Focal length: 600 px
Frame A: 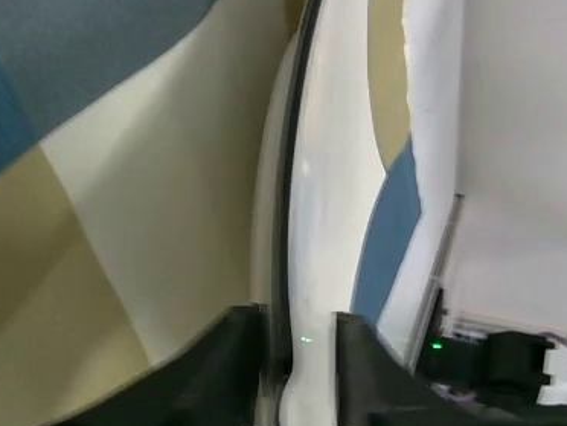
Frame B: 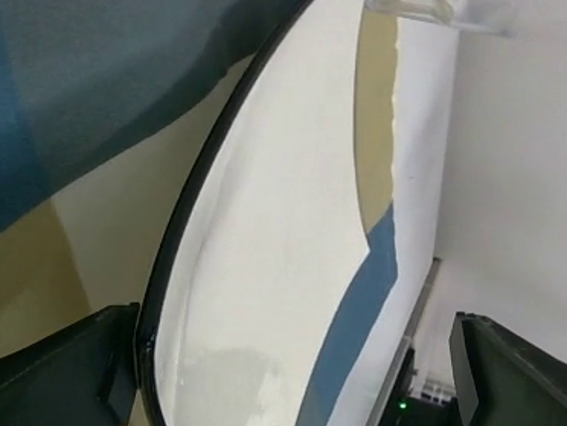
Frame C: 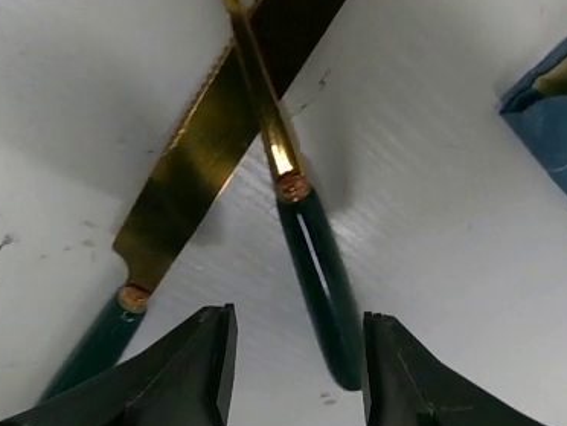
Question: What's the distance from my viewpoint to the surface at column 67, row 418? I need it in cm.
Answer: 8.0 centimetres.

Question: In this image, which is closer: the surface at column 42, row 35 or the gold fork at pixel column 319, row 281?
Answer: Looks like the surface at column 42, row 35.

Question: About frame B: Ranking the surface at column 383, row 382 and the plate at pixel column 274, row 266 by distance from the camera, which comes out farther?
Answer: The surface at column 383, row 382 is the farther one.

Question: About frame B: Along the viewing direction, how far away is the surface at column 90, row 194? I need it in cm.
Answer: I'd estimate 16.8 centimetres.

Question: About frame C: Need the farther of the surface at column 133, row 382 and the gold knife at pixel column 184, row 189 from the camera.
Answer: The gold knife at pixel column 184, row 189, it's more distant.

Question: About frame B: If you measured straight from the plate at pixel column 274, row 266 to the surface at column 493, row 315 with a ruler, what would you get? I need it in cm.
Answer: Around 79.9 centimetres.

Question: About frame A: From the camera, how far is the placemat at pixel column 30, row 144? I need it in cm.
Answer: Somewhere near 13.5 centimetres.

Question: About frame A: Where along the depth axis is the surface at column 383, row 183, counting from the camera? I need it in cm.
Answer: Estimated at 42.5 centimetres.

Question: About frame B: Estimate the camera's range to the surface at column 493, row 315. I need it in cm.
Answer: Roughly 97.0 centimetres.

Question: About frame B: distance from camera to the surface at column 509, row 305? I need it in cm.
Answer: Looks like 94.8 centimetres.

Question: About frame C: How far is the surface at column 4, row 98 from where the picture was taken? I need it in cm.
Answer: 12.8 centimetres, roughly.

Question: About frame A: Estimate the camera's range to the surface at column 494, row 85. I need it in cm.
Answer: Around 80.6 centimetres.

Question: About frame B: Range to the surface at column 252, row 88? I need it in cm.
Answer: Looks like 20.1 centimetres.

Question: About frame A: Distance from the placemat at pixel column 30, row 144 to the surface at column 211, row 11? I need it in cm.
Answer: roughly 8.4 centimetres

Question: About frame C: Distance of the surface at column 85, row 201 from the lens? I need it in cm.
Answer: About 14.6 centimetres.

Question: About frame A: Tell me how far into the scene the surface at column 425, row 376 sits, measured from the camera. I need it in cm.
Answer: About 73.8 centimetres.

